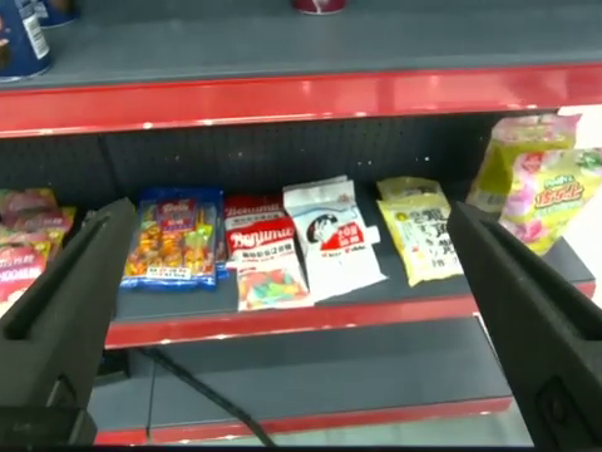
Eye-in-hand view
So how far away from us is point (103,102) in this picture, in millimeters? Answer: Its depth is about 362 mm.
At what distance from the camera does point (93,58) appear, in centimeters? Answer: It's roughly 39.3 cm from the lens.
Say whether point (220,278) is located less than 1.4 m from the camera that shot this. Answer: yes
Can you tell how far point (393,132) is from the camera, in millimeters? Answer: 823 mm from the camera.
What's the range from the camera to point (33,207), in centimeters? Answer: The camera is 78.0 cm from point (33,207).
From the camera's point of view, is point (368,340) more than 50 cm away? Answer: yes
